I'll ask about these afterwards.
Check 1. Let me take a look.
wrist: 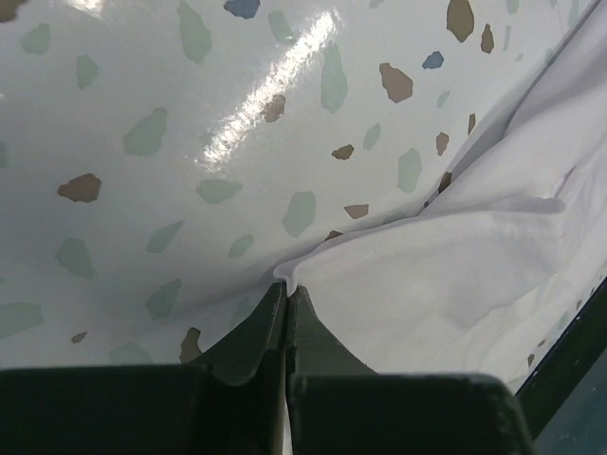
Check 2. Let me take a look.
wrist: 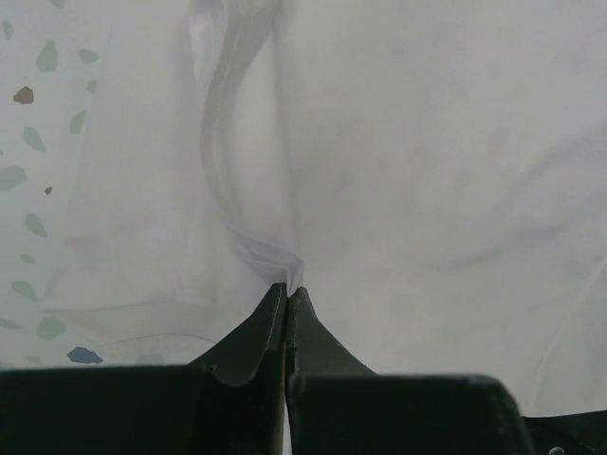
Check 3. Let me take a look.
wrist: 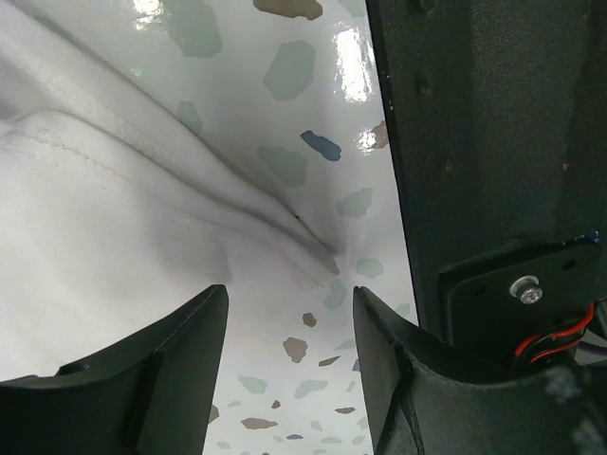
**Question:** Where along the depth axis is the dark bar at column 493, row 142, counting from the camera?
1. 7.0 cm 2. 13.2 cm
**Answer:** 2

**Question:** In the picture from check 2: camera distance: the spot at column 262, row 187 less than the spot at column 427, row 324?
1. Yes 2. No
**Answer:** 1

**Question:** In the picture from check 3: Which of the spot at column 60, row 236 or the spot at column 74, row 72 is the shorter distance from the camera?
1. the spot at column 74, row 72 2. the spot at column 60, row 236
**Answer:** 1

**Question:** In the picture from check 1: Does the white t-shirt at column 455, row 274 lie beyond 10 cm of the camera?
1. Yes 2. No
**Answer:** 1

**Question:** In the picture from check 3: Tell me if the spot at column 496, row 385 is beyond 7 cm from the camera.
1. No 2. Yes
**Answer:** 1

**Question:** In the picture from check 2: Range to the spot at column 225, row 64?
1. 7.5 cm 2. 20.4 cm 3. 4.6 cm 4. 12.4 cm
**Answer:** 2

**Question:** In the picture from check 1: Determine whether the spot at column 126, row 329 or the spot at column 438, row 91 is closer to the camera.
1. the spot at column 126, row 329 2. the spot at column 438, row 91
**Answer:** 1

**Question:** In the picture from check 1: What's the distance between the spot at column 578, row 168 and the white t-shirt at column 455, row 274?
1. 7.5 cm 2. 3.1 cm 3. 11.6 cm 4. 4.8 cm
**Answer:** 3

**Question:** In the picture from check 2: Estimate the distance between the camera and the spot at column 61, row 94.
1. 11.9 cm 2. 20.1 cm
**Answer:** 2

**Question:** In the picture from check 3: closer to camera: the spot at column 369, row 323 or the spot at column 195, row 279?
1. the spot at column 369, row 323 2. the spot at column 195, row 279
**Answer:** 1

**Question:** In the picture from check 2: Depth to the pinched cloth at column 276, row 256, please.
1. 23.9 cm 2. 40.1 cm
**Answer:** 1

